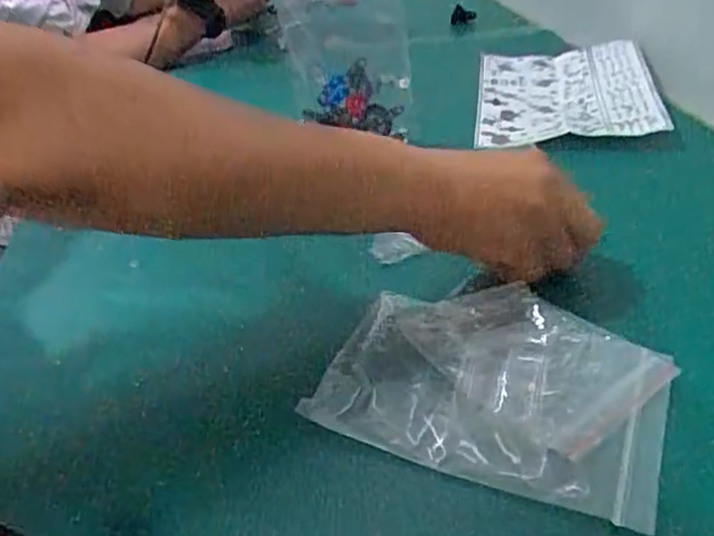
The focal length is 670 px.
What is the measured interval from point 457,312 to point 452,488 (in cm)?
10.5

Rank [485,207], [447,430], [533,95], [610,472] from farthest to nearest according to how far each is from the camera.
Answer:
[533,95] → [485,207] → [447,430] → [610,472]

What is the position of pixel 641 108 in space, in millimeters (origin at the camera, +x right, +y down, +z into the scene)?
(262, -147, 617)

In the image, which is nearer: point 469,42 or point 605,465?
point 605,465

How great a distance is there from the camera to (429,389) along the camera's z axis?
0.340 meters

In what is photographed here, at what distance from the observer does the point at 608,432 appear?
0.994 feet

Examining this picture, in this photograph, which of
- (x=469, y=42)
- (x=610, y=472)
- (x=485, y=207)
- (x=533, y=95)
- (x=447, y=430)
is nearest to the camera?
(x=610, y=472)

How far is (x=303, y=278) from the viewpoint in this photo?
15.34 inches

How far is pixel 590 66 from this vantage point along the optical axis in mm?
722

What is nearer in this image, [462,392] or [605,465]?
[605,465]

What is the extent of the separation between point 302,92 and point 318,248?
11.46 inches

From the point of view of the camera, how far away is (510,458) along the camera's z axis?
29.8 cm

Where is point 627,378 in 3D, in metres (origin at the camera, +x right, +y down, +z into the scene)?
(0.133, 0.055, 0.326)

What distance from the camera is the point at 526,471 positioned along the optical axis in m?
0.291

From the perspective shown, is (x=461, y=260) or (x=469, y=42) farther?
(x=469, y=42)

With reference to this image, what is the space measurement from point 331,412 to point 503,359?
92mm

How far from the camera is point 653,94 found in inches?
24.74

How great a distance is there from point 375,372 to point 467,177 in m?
0.128

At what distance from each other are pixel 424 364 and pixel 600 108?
421 mm

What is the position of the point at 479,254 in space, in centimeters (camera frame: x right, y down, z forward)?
(7.8, -0.9, 42.4)

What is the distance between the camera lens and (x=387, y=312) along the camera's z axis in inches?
15.63

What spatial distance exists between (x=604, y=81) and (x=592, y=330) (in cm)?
42.4

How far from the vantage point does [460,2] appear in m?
0.898
